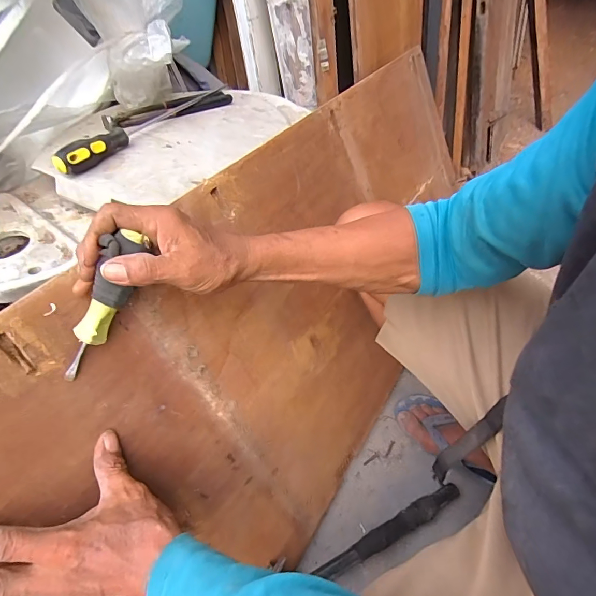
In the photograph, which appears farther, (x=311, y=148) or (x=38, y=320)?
(x=311, y=148)

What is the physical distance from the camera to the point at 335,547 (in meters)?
0.547

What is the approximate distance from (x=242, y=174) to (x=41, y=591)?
1.450 ft

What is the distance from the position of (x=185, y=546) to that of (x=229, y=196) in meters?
0.361

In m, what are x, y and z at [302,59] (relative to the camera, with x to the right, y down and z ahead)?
(0.008, -0.490, 0.811)

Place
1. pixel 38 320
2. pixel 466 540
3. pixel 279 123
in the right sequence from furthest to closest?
pixel 279 123
pixel 466 540
pixel 38 320

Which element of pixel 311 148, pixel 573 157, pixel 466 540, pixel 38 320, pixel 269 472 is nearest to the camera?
pixel 573 157

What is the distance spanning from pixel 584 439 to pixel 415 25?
1.162m

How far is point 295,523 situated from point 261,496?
0.085 metres

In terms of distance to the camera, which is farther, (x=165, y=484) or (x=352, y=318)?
(x=352, y=318)

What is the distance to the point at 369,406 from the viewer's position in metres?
0.675

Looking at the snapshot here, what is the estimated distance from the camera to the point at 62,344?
326 mm

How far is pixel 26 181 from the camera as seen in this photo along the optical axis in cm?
54.8

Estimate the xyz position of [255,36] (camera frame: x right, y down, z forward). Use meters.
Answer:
(-0.096, -0.568, 0.854)

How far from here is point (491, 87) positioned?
1298mm

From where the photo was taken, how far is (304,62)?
813 millimetres

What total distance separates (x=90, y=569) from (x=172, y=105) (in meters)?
0.611

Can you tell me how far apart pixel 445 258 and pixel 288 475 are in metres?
0.348

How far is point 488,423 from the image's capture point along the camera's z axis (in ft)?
1.464

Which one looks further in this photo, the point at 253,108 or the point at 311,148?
the point at 253,108

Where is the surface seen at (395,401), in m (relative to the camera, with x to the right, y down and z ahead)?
(0.183, 0.196, 0.725)

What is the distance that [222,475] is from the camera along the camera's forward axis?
0.439 m

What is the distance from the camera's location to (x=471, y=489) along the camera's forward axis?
610mm
